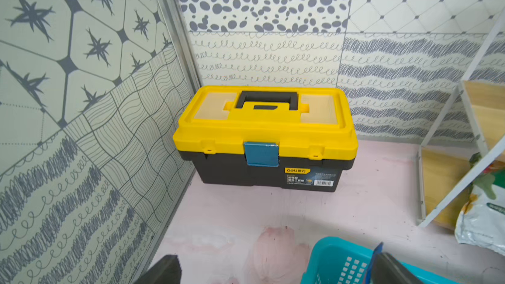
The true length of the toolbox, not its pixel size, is 35 centimetres.
